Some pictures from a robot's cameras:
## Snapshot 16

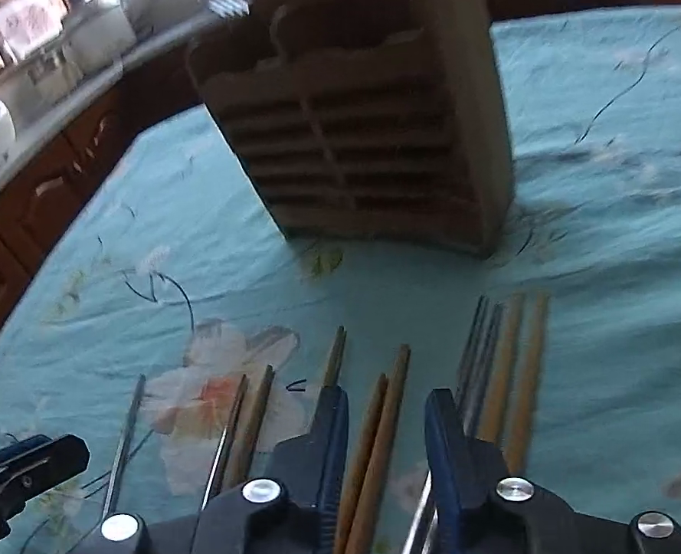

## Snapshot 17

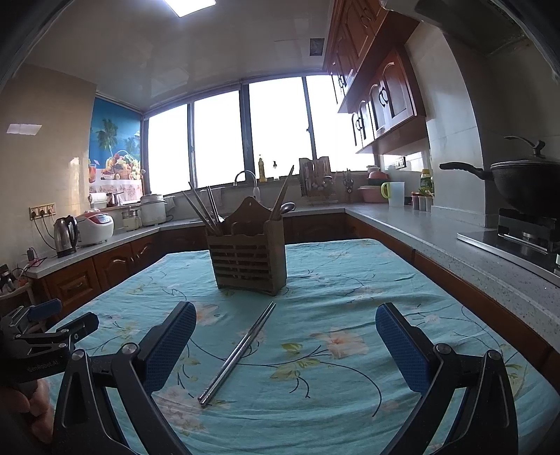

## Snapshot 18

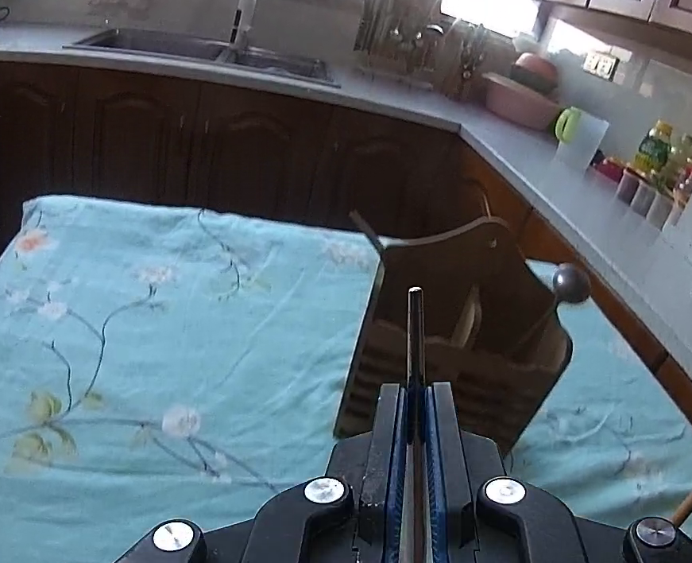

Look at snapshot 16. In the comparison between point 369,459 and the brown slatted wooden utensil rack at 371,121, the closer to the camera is point 369,459.
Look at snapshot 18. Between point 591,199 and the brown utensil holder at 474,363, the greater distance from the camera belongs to point 591,199.
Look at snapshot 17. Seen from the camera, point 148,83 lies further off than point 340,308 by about 1118 millimeters.
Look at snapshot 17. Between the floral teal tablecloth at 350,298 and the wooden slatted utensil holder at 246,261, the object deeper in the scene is the wooden slatted utensil holder.
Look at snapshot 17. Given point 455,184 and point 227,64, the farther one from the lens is point 227,64.
